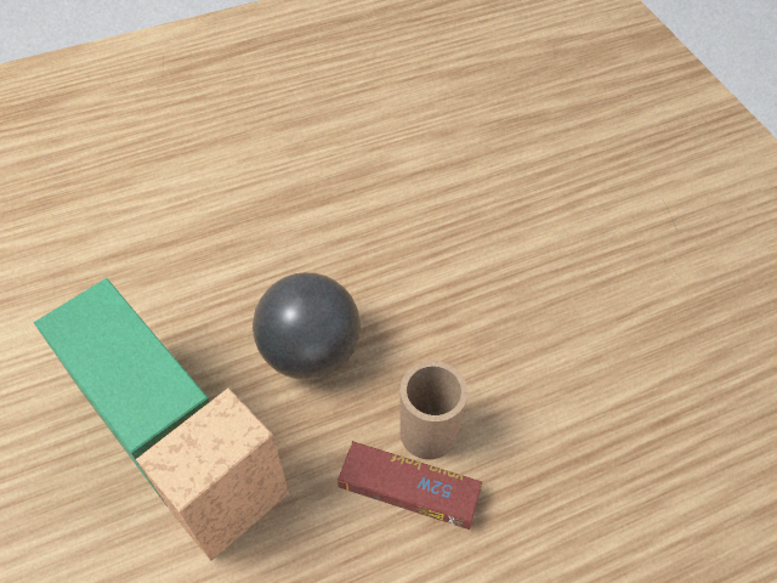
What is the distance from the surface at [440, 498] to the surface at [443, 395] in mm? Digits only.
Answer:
60
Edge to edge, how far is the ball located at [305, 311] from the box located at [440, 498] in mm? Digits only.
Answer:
43
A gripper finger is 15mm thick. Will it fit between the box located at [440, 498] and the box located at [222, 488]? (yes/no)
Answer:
Yes
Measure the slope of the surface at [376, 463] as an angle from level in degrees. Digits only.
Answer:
0
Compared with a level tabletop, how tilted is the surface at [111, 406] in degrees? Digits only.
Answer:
0
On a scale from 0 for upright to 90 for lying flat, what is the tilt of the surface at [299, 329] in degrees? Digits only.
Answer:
54
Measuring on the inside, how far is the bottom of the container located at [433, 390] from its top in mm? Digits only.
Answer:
55
